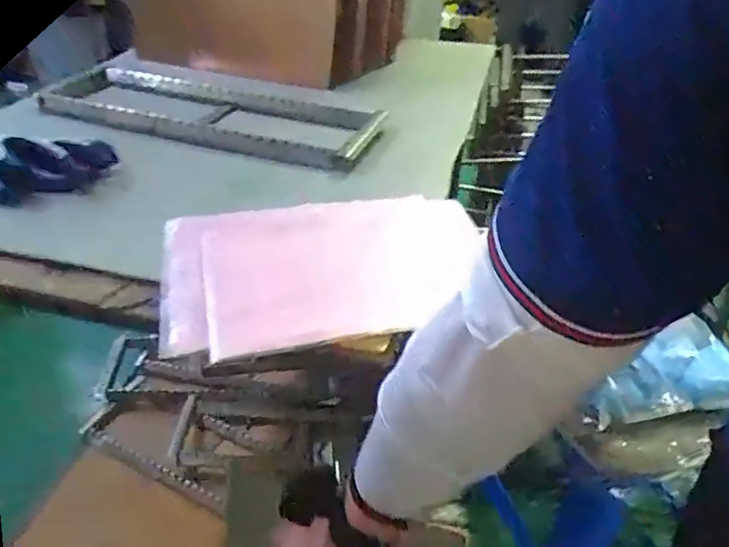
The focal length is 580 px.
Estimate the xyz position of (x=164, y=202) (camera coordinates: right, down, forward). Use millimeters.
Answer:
(-279, -99, 814)

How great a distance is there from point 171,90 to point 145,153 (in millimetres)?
312

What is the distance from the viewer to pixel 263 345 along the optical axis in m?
0.506

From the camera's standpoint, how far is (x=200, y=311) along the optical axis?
1.927 ft

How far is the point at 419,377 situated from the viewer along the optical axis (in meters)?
0.331

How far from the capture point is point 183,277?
578mm

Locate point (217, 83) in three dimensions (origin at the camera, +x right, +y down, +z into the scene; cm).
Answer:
(-26.9, -34.7, 106.6)

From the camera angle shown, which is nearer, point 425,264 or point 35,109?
point 425,264

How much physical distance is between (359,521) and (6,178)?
594mm

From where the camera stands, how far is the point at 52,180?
73.3 cm

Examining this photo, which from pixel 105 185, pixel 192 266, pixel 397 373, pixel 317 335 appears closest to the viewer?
pixel 397 373

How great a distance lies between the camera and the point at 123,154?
2.646ft

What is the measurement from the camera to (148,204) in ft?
2.638

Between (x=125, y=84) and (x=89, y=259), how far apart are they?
40.3 cm

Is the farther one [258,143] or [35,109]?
[35,109]

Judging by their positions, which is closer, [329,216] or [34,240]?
[329,216]

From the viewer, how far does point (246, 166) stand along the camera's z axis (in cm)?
81.8

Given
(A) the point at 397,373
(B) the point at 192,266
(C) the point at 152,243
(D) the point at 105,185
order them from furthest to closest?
1. (C) the point at 152,243
2. (D) the point at 105,185
3. (B) the point at 192,266
4. (A) the point at 397,373

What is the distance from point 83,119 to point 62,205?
0.234 m

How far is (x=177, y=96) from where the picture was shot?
1.063 meters

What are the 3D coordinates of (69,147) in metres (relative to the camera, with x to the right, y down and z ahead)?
(-0.370, -0.158, 0.730)

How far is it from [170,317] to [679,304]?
0.458 metres

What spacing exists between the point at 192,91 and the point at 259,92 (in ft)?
0.389
